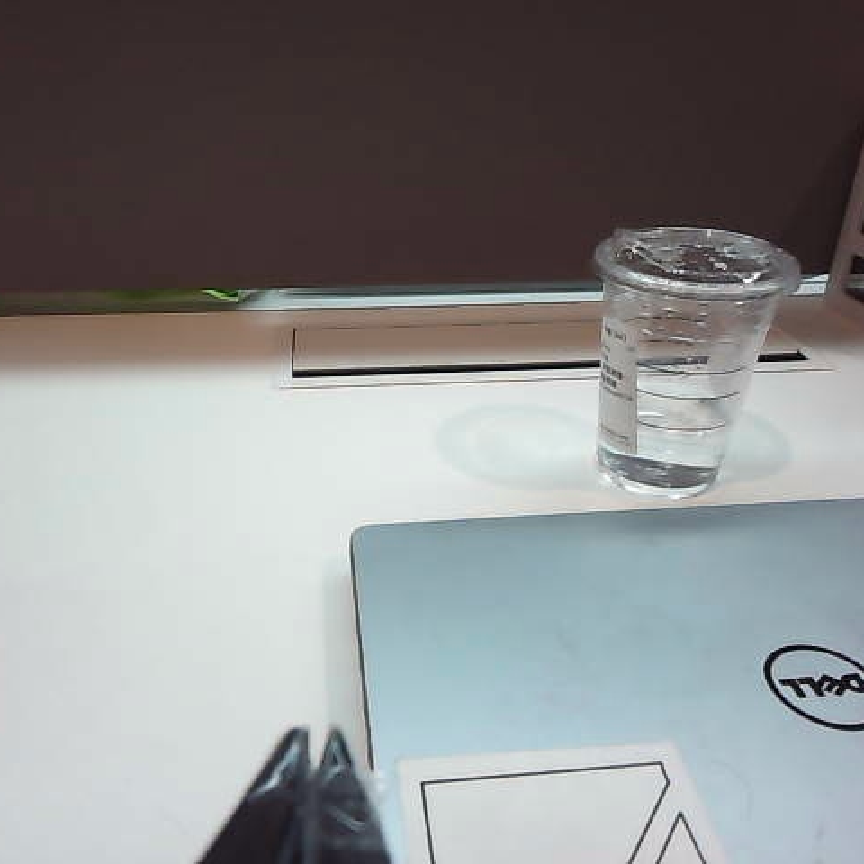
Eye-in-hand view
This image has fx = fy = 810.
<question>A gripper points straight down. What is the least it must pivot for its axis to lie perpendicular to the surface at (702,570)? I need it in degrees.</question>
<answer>Roughly 0°</answer>
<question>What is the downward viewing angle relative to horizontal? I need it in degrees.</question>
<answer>Roughly 28°</answer>
